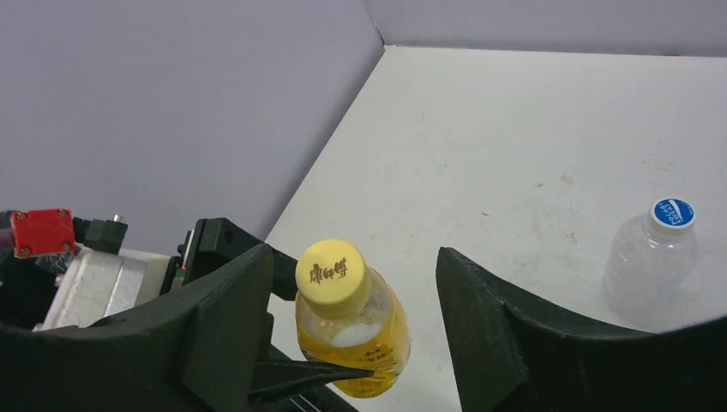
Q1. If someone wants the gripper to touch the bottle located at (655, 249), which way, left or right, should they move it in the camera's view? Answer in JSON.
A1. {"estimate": "right"}

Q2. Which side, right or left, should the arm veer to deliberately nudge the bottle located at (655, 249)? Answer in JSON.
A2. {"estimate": "right"}

